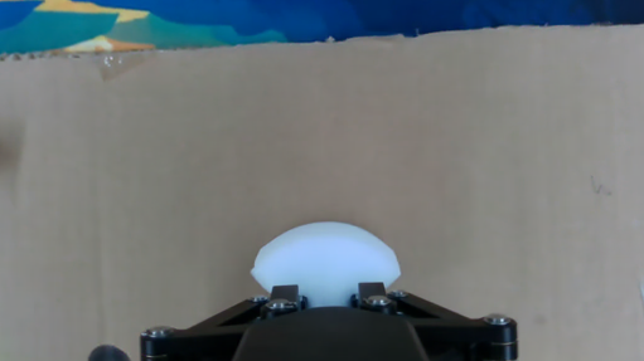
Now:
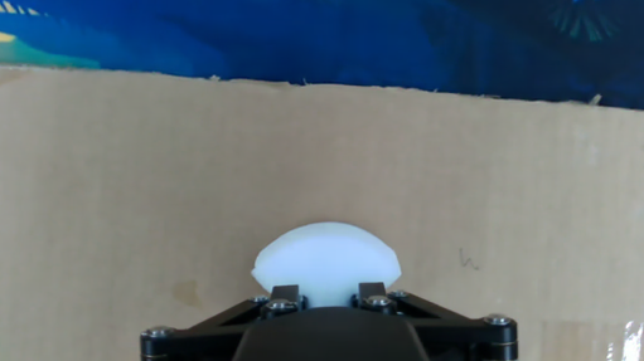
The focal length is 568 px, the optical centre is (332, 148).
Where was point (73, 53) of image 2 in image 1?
[208, 22]
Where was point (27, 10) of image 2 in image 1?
out of view
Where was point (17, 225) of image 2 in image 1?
[176, 194]
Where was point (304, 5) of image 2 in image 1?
out of view
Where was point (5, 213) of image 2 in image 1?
[164, 183]
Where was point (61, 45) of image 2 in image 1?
[195, 16]
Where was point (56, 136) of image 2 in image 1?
[203, 103]
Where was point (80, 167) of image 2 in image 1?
[229, 131]
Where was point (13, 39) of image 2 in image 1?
[147, 15]
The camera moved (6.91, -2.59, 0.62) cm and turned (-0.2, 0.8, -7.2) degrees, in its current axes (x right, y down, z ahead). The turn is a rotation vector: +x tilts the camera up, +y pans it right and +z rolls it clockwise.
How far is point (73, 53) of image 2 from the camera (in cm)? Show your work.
Match in image 1: (208, 22)
Lens distortion: small
Without the rotation = (208, 22) rotated by (0.2, -0.8, 7.2) degrees = (217, 4)
Disparity in x = 217 - 73 = 144 px
Pixels from centre = 217 - 332 = -115 px
Depth = (focal length * move right - pixels from centre * move ahead) / disparity = (568 * 6.91 - (-115) * 0.62) / 144 = (3924.88 - (-71.3)) / 144 = 3996.18 / 144 = 27.8 cm
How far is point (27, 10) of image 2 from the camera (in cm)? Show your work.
Match in image 1: out of view, so can't triangulate
Depth: about 28.2 cm
